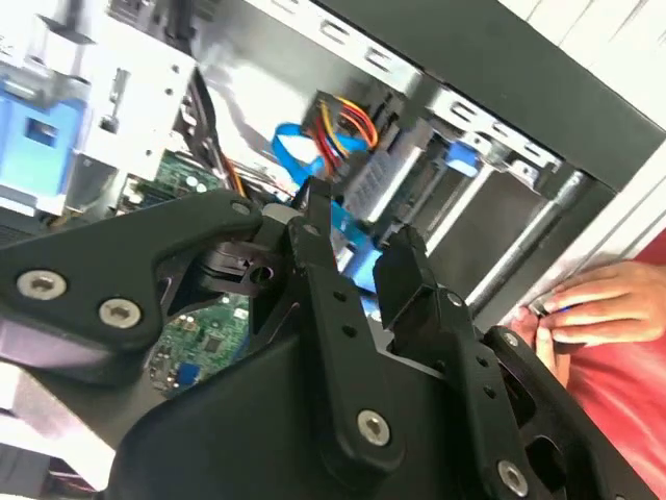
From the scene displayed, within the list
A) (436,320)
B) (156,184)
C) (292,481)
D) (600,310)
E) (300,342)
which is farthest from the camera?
(600,310)

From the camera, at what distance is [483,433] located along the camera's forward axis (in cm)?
7.1

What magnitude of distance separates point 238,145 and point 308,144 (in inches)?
6.16

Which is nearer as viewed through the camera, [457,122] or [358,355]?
[358,355]

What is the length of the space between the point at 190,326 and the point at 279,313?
14.34 inches

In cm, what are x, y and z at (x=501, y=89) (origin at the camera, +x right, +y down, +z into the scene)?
(7.6, -7.1, 18.4)

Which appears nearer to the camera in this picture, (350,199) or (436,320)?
(436,320)

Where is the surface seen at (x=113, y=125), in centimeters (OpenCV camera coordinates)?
(-9.6, -5.4, 18.1)

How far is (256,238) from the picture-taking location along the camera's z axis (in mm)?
109

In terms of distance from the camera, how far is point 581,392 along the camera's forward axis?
0.680m

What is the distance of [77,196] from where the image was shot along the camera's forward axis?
21.4cm

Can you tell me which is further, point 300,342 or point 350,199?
point 350,199

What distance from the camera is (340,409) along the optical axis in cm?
6.2

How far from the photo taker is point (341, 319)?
0.082 metres

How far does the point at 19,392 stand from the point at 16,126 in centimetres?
15.2

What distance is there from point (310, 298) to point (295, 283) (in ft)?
0.040

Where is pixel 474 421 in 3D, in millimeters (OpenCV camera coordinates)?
(26, 31, 73)

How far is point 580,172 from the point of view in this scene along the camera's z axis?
21.9 centimetres

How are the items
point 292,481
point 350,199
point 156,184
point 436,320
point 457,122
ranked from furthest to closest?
point 156,184
point 350,199
point 457,122
point 436,320
point 292,481

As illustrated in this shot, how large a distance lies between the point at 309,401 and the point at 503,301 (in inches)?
8.39

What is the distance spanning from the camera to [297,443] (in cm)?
6.3

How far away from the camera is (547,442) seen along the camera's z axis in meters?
0.093

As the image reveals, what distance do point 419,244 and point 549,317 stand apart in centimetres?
40.6
